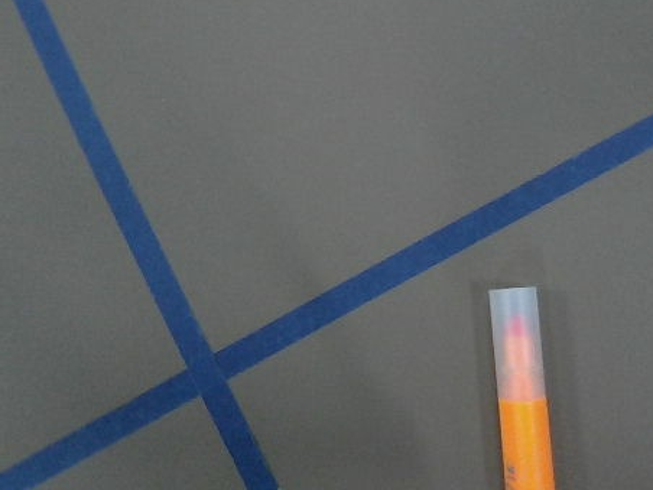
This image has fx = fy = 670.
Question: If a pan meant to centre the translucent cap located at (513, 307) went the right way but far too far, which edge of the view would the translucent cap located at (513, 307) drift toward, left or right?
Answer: Left.

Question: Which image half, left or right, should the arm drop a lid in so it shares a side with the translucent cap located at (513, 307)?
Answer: Right.

